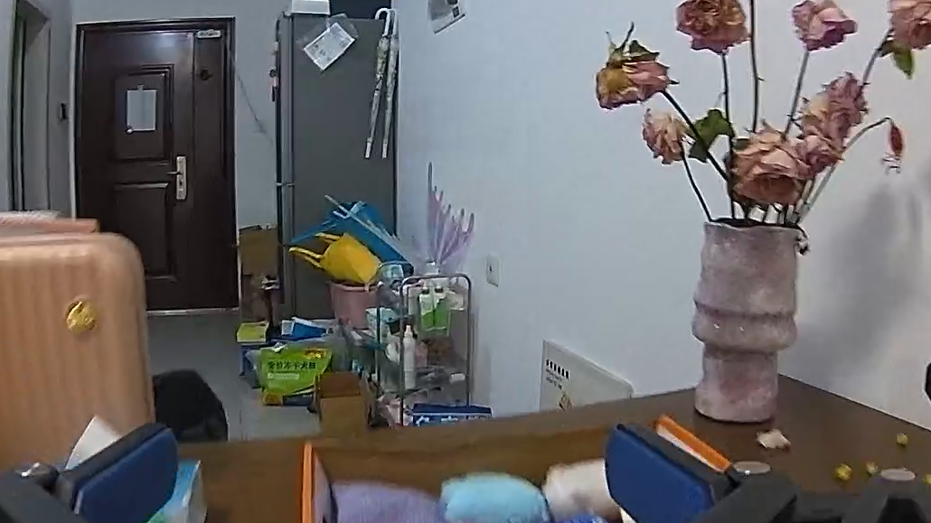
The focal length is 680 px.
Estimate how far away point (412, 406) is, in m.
2.288
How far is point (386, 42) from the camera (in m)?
3.121
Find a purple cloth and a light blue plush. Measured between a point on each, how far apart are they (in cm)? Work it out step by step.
Purple cloth: at (389, 510), depth ≈ 49.8 cm
Light blue plush: at (484, 498), depth ≈ 50.7 cm
Gap across the image ≈ 7.6 cm
Depth gap = 50.7 − 49.8 = 0.9 cm
Straight-line distance = √(gap across the image² + depth gap²) = √(7.6² + 0.9²) = 7.7 cm
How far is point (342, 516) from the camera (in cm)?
49.7
